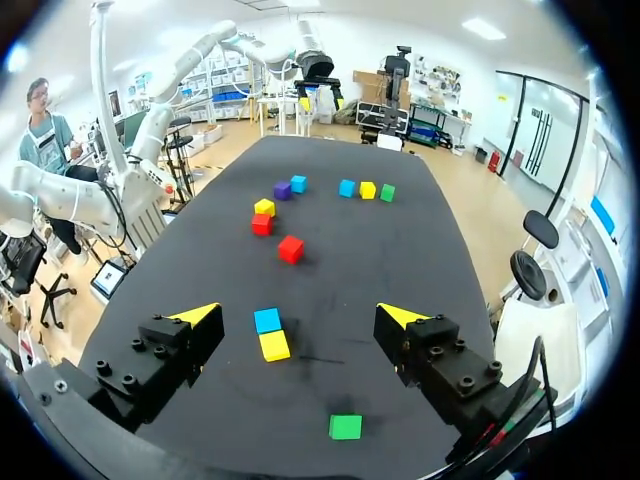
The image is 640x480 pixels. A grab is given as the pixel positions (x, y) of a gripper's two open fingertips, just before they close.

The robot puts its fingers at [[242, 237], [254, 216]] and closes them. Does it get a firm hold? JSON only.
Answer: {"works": false, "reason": "slips"}

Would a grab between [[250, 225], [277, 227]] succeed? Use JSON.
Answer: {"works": true}

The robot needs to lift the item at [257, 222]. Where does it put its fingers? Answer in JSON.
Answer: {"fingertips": [[250, 226], [276, 229]]}

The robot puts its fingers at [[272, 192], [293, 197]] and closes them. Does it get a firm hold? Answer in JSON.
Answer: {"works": true}

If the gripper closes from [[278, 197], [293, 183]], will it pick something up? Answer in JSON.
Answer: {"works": false, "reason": "blocked"}

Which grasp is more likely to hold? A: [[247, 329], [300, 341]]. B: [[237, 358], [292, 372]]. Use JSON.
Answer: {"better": "A", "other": "slips"}

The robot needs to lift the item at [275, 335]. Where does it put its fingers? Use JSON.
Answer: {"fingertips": [[253, 341], [292, 333]]}

